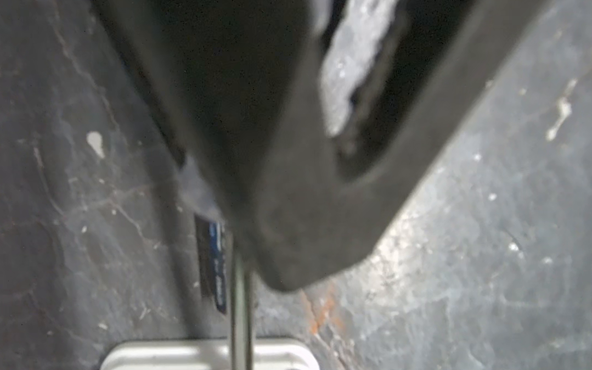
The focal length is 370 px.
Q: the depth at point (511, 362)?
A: About 10.5 centimeters from the camera.
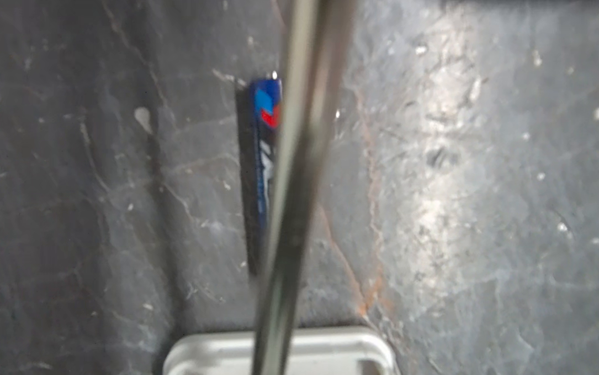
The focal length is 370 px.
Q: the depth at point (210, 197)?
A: About 8.4 centimeters from the camera.
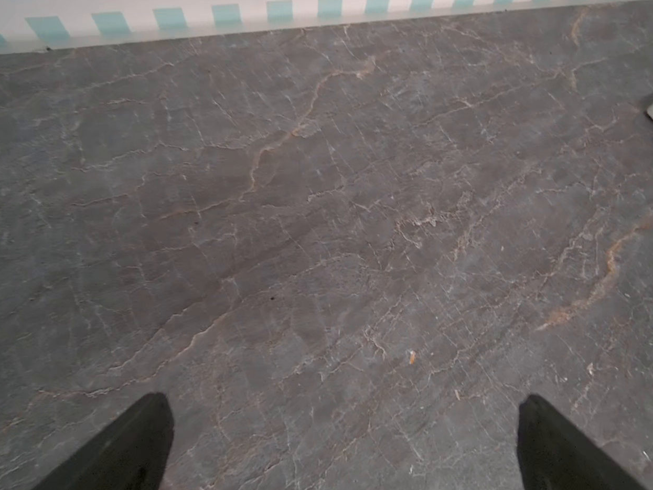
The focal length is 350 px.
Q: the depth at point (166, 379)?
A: About 25.4 centimeters from the camera.
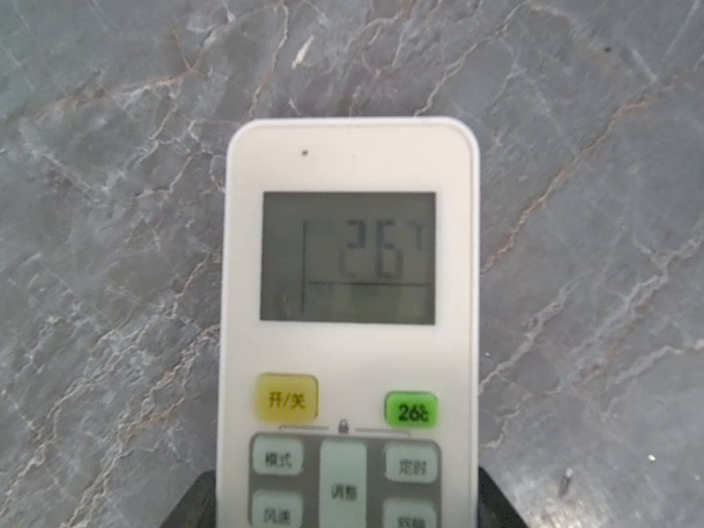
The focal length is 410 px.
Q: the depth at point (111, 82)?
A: About 11.0 centimeters from the camera.
